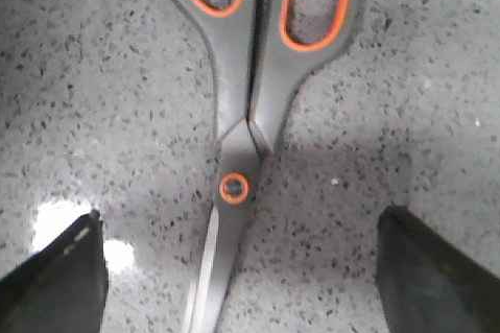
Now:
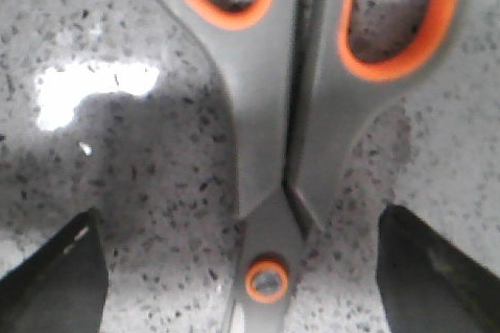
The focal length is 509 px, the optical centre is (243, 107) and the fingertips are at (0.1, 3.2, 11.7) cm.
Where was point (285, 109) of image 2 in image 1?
[248, 64]
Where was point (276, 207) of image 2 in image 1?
[241, 133]
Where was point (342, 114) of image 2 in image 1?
[284, 72]
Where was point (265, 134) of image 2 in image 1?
[235, 80]
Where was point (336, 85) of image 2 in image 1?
[280, 54]
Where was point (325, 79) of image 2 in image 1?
[272, 49]
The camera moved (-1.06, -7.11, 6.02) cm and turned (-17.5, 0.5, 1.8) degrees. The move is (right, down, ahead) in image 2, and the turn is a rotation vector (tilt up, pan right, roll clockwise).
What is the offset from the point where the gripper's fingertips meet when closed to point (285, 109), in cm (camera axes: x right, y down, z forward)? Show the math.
In image 1: (248, 64)
Lens distortion: small
Corrected for the turn = (248, 64) rotated by (17.5, -0.5, -1.8) degrees = (240, -102)
Disparity in y = -102 - 109 = -211 px
Pixels from centre = -102 - 107 = -209 px
Depth = (focal length * move down - pixels from centre * move ahead) / disparity = (509 * (-7.11) - (-209) * 6.02) / (-211) = (-3618.99 - (-1258.18)) / (-211) = -2360.81 / (-211) = 11.2 cm
Right of the camera = (x - centre x) * depth / focal length = (285 - 243) * 11.2 / 509 = 0.9 cm
Down from the camera = (y - centre y) * depth / focal length = (109 - 107) * 11.2 / 509 = 0.0 cm
From the fingertips = (right, down, depth) - fingertips = (0.9, 0.0, 11.2) - (0.1, 3.2, 11.7) = (0.8, -3.2, -0.5) cm
Between the fingers? no
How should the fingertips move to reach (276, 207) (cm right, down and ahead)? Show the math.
In image 1: (241, 133)
Lens distortion: small
Corrected for the turn = (241, 133) rotated by (17.5, -0.5, -1.8) degrees = (235, -25)
Disparity in y = -25 - 207 = -232 px
Pixels from centre = -25 - 107 = -132 px
Depth = (focal length * move down - pixels from centre * move ahead) / disparity = (509 * (-7.11) - (-132) * 6.02) / (-232) = (-3618.99 - (-794.64)) / (-232) = -2824.35 / (-232) = 12.2 cm
Right of the camera = (x - centre x) * depth / focal length = (276 - 243) * 12.2 / 509 = 0.8 cm
Down from the camera = (y - centre y) * depth / focal length = (207 - 107) * 12.2 / 509 = 2.4 cm
From the fingertips = (right, down, depth) - fingertips = (0.8, 2.4, 12.2) - (0.1, 3.2, 11.7) = (0.7, -0.8, 0.5) cm
Between the fingers? maybe
